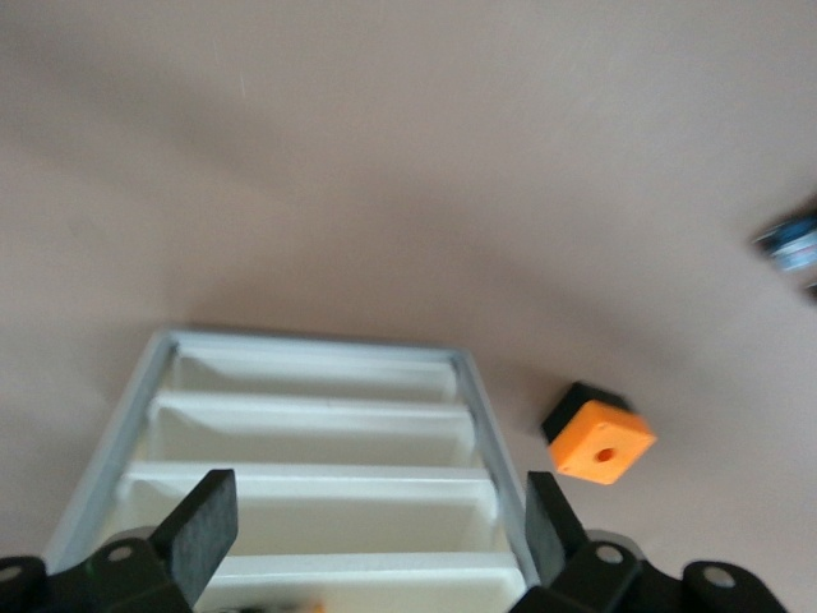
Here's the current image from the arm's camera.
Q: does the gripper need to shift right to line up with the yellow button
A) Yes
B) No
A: A) Yes
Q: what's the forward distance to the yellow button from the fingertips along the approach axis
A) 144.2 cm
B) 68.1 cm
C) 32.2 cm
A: C) 32.2 cm
